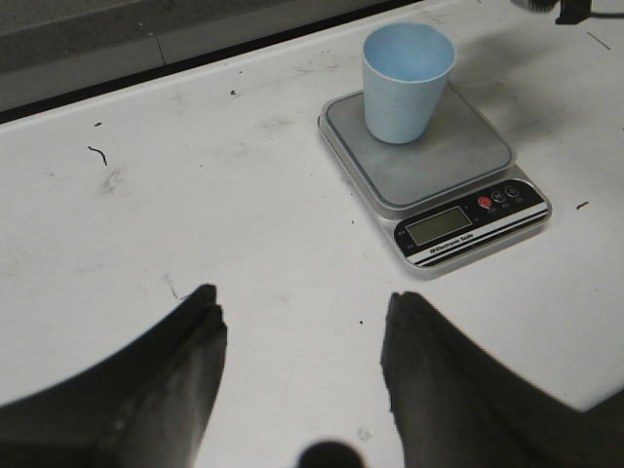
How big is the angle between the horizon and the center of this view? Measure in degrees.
58 deg
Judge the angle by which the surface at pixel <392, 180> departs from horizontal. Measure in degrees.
2 deg
